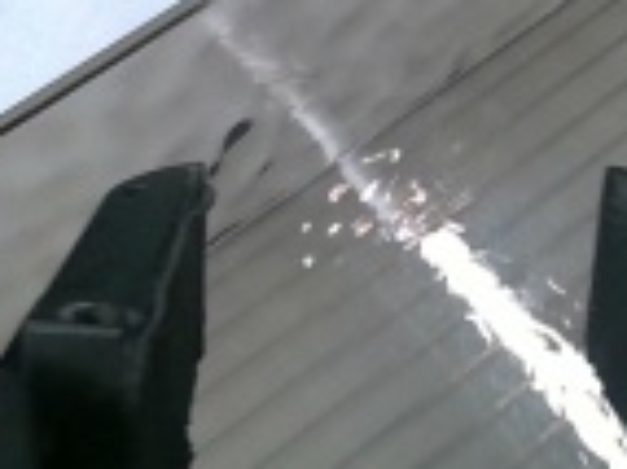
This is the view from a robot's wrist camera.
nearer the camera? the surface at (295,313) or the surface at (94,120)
surface at (94,120)
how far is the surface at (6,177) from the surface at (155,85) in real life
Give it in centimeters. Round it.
3
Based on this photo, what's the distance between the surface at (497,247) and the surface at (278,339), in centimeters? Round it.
5
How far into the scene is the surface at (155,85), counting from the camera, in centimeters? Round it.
17
